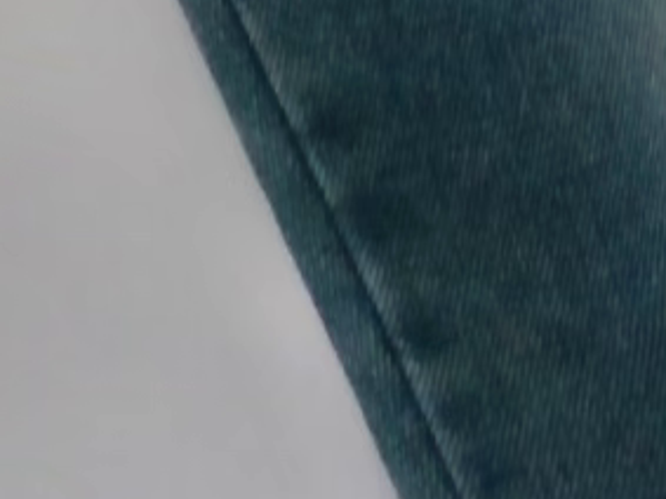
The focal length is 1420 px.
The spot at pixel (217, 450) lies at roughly 22 centimetres from the camera.
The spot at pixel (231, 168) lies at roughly 22 centimetres from the camera.
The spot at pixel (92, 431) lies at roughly 23 centimetres from the camera.
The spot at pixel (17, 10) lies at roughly 23 centimetres from the camera.
